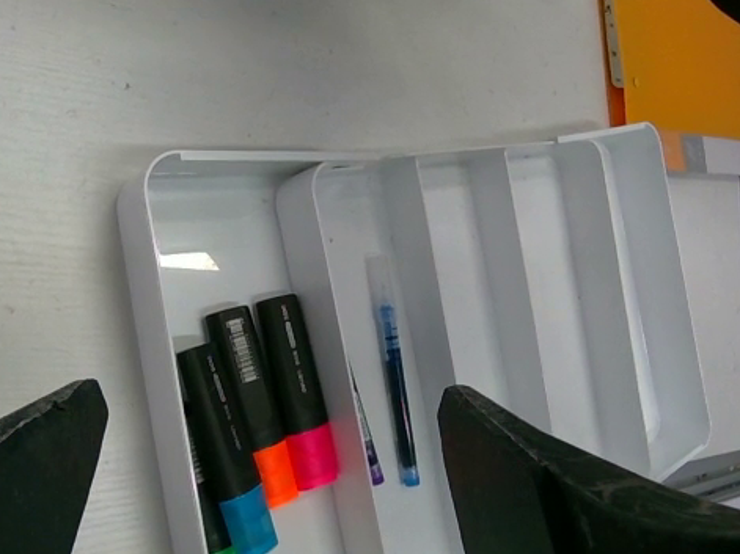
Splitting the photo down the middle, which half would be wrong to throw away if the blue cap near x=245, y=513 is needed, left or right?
Left
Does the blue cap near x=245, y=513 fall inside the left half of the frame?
Yes
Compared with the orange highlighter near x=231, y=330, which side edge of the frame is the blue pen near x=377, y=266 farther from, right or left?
Left
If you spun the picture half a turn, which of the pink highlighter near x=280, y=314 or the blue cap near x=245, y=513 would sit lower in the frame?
The pink highlighter
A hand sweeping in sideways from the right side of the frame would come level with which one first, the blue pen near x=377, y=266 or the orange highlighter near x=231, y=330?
The blue pen
